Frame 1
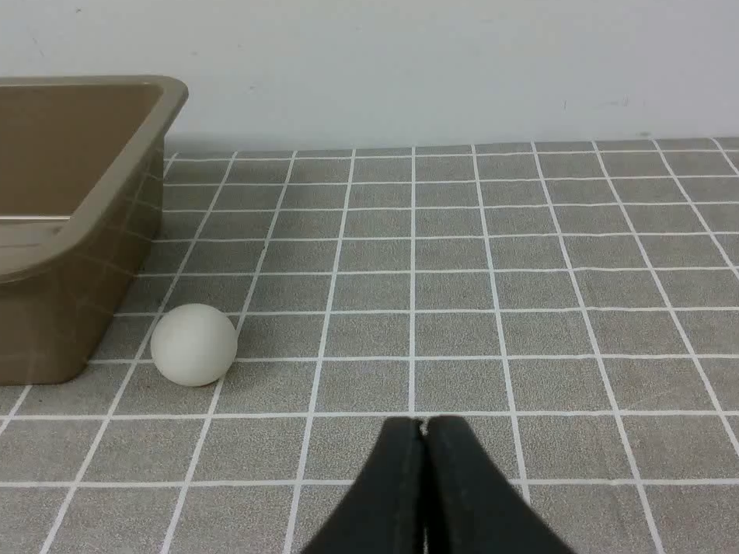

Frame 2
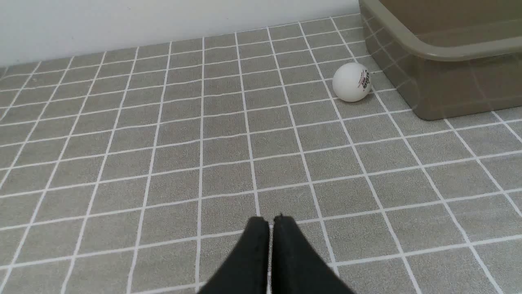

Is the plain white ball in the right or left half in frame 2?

right

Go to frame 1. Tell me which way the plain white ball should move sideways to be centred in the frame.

right

